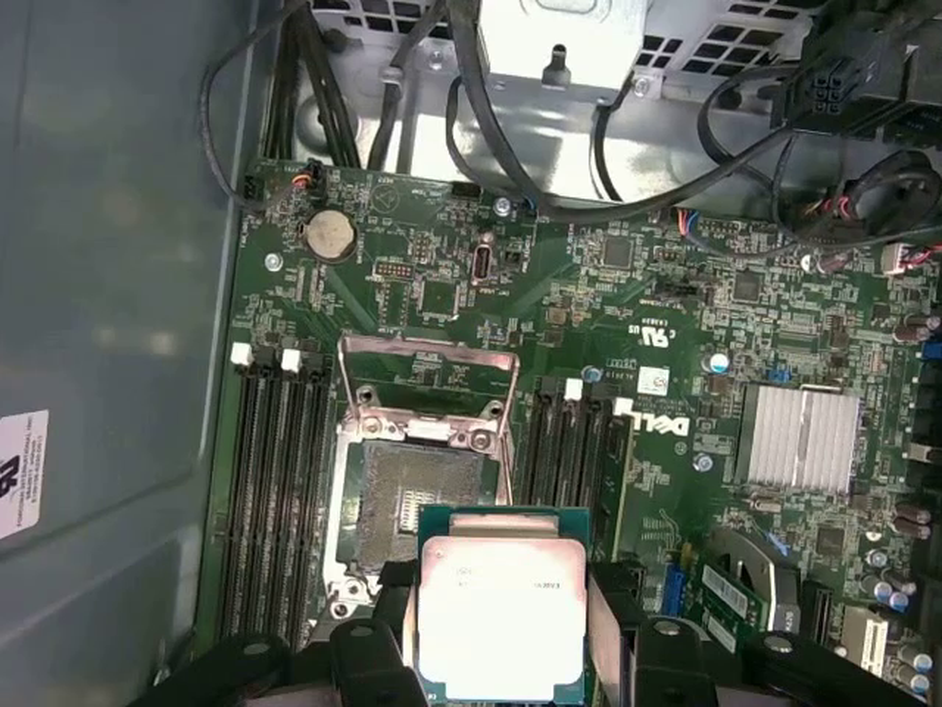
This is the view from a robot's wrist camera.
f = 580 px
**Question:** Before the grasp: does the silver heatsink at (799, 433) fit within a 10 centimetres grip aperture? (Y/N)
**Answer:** Y

